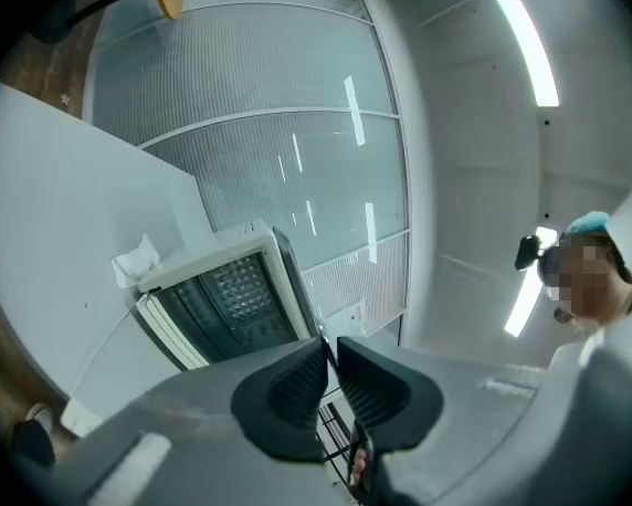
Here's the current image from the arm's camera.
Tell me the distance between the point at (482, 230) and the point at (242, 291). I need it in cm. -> 244.6 cm
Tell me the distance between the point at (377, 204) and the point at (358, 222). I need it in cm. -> 24.0 cm
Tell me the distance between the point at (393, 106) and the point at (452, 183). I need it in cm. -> 120.8 cm
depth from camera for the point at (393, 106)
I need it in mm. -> 1086 mm
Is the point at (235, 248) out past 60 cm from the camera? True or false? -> false
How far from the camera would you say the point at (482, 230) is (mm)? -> 1452 mm
